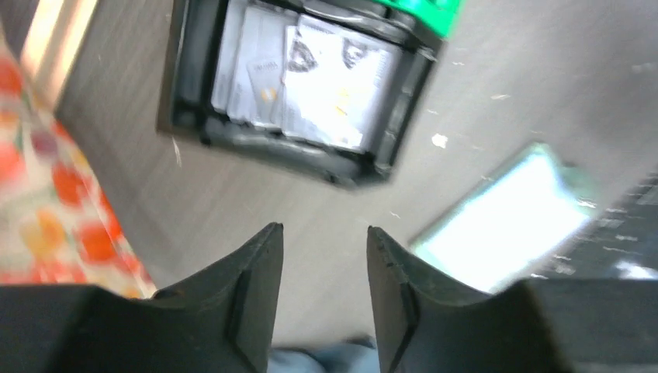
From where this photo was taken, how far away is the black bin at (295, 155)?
26.4 cm.
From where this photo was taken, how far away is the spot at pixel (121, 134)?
29.6 cm.
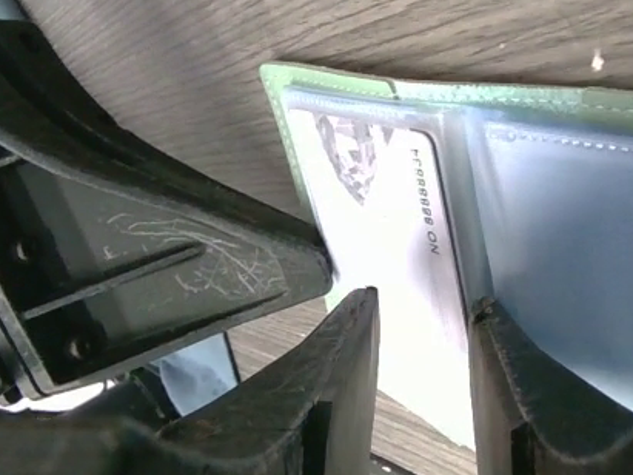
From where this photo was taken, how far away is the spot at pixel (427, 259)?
15.2 cm.
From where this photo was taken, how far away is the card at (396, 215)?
15.5 cm.
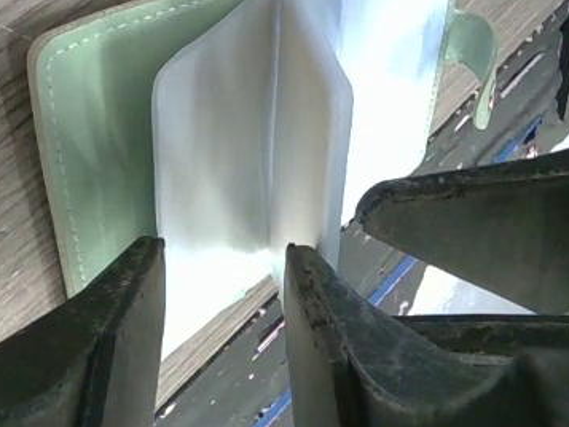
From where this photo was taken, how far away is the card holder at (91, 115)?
14.1 cm.
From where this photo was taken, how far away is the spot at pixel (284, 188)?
18.6 cm.
